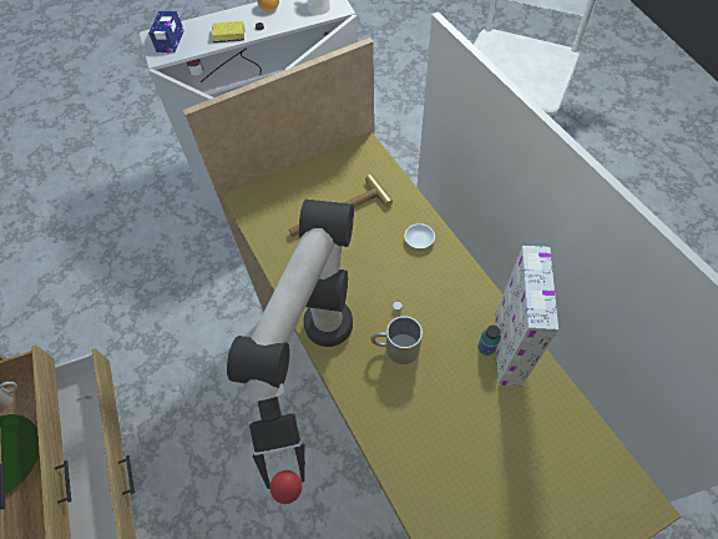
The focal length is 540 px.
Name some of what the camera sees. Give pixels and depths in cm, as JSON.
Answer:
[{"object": "box", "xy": [526, 316], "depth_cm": 101.4}, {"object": "mug", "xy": [403, 337], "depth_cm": 131.4}, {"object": "bottle", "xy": [489, 339], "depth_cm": 123.0}, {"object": "bowl", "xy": [419, 236], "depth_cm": 147.3}]

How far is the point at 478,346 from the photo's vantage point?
1.294 meters

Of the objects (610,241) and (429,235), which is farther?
(429,235)

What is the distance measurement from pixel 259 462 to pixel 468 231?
1112 millimetres

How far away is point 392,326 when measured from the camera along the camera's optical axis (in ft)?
4.122

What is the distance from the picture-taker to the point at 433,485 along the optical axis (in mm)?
1132

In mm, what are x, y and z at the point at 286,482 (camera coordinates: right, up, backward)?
(-140, -408, -1026)

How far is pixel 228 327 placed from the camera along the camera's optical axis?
7.318ft

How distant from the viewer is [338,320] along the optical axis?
4.184 feet

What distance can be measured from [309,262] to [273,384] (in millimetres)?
251

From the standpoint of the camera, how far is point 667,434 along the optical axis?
1352 millimetres

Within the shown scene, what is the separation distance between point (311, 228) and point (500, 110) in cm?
63.0

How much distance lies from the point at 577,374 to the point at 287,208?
98.7 centimetres

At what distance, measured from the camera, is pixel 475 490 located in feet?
3.687

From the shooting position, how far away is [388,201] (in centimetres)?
151.4

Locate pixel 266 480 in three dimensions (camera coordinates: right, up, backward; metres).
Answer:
(-0.183, -0.417, -1.054)

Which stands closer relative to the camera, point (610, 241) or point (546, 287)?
point (546, 287)
